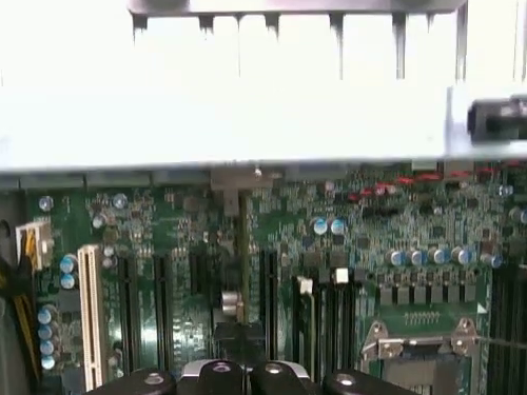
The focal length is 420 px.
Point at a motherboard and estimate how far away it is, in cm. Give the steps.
Position in the image: (366, 268)
Edges: (37, 293), (494, 293)
Size in pixels = 494 − 37 = 457 px
Actual size ≈ 27.6 cm
Distance = focal length × actual size ÷ size in pixels = 420 × 27.6 ÷ 457 = 25.4 cm
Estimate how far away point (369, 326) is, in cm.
25.1
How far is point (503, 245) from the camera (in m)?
0.250
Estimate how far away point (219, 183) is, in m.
0.130
